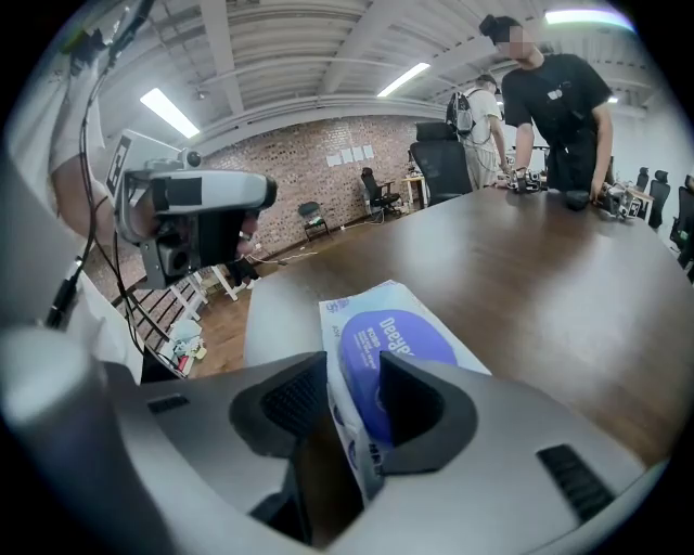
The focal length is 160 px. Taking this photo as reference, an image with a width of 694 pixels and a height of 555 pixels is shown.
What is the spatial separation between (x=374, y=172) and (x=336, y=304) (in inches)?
165.63

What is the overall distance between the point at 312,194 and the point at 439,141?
2.733 meters

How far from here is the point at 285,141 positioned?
8.381 feet

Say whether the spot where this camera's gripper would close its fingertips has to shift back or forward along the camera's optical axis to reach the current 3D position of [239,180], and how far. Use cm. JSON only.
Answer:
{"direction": "back", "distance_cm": 1.9}

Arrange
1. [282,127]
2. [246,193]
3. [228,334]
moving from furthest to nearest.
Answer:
[282,127]
[228,334]
[246,193]

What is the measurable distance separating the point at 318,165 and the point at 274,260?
7.099 ft

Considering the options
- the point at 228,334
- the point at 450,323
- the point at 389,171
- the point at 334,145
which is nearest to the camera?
the point at 450,323

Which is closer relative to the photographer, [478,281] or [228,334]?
[478,281]

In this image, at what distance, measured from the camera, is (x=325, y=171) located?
3110mm

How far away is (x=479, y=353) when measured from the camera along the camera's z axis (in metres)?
0.108

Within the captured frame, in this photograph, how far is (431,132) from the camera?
3.104ft

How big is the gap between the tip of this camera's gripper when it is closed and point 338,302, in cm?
9.3

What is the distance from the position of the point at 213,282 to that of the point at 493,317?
147.79 inches

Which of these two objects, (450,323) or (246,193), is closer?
(246,193)

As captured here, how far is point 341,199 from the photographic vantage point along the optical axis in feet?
11.408

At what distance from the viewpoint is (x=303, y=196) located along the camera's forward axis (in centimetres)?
311.1

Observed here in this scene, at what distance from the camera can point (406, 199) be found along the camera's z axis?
4.176m

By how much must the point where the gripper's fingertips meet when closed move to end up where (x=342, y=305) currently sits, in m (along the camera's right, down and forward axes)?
(-0.002, -0.015, 0.086)

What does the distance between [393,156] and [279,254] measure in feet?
12.020

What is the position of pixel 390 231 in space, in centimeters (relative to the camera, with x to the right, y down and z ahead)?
(10.6, -10.7, 40.6)

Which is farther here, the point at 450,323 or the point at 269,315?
the point at 269,315

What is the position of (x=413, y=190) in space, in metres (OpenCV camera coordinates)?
(1.765, -2.280, 4.045)

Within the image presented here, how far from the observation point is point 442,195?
2.754 ft

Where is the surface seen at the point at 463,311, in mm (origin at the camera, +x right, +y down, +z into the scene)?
(120, 41, 149)

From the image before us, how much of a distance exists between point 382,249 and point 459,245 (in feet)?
0.479

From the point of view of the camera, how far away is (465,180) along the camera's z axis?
3.344ft

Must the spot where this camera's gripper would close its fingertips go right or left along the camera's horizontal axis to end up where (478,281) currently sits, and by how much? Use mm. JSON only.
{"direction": "right", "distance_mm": 171}
